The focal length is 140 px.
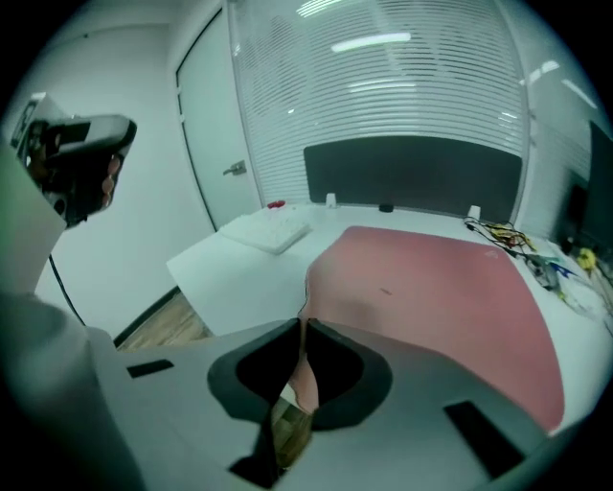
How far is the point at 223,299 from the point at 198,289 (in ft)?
0.301

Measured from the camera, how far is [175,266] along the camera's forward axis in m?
0.377

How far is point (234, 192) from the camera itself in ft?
3.157

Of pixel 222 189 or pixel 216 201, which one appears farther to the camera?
pixel 216 201

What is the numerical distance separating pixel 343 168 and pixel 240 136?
61.7 centimetres

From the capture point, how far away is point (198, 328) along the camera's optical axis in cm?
96.0

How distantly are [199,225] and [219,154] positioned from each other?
867mm

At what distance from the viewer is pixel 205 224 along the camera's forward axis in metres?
1.409

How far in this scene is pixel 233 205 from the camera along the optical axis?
1.058 m

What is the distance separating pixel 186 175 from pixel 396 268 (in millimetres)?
1749

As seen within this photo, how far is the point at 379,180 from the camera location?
0.447 metres

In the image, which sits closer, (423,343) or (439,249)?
(423,343)

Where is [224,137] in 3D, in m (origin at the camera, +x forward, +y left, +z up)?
(0.742, 0.534, 0.713)

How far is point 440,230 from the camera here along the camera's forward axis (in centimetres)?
31.2

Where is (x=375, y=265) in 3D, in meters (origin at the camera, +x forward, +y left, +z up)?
(0.250, -0.128, -0.034)

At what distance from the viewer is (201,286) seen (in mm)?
278
